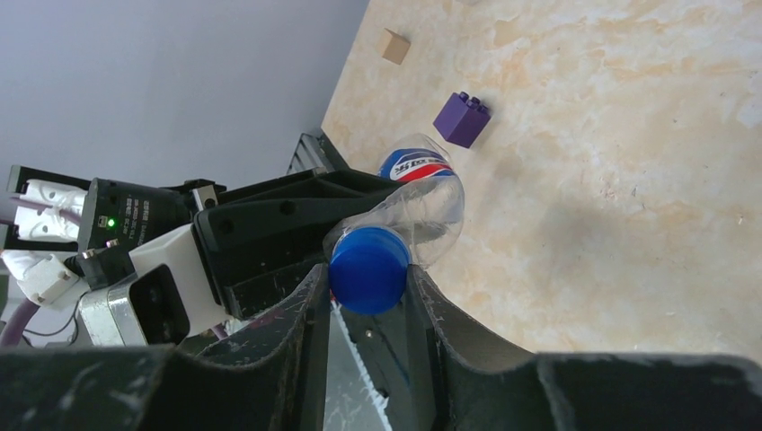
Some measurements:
Query: After a forward step of 0.42 metres, would the gripper's fingertips sit beyond the purple cube at column 464, row 117? Reply YES or NO.
Result: YES
Query: For the bottle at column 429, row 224 to reach the purple cube at column 464, row 117, which depth direction relative to the camera is needed: farther or closer?
Result: Farther
Query: As pictured, are the gripper fingers to the right or the left of the bottle?
Result: Left
